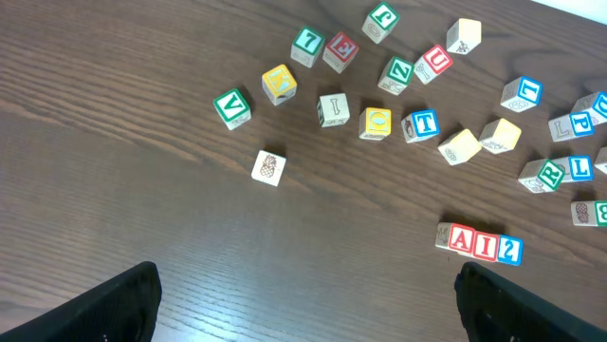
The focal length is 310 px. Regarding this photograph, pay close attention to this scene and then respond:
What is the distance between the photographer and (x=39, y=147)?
33.8 centimetres

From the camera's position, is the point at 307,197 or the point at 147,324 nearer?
the point at 147,324

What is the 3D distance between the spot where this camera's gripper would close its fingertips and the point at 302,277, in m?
0.27

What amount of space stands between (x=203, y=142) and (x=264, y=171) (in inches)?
3.42

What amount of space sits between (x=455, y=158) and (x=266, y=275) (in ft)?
0.87

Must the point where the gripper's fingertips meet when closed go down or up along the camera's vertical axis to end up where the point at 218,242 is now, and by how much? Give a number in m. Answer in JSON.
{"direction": "down", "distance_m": 0.046}

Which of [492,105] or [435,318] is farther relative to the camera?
[492,105]

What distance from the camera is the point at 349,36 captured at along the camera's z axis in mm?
399

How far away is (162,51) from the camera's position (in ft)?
1.21

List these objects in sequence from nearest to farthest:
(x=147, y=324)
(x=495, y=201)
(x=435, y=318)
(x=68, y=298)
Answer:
(x=147, y=324) < (x=68, y=298) < (x=435, y=318) < (x=495, y=201)

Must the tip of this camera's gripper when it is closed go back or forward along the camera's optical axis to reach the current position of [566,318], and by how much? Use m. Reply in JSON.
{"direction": "back", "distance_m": 0.034}

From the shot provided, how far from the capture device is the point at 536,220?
39.2cm

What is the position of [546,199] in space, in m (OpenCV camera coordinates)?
(0.314, 0.037, 0.397)

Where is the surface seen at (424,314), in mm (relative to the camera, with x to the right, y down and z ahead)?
(139, 168, 359)

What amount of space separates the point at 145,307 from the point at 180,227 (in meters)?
0.27

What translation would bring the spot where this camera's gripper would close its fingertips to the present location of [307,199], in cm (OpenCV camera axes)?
(0.3, -0.1, 26.8)

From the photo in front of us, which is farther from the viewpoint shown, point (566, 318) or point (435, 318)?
point (435, 318)

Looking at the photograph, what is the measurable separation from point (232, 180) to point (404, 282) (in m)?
0.23

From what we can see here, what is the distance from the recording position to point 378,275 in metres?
0.36

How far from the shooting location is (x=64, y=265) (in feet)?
1.06

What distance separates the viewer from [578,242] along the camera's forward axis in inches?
15.50

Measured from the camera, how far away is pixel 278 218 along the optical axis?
0.36m

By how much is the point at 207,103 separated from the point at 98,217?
0.17 meters

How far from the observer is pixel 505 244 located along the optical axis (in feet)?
1.15

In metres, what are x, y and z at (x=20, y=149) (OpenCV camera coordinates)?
(-0.314, -0.024, 0.336)

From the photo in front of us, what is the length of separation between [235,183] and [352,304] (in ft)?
0.63

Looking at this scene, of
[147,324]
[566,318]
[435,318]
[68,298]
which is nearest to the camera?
[566,318]
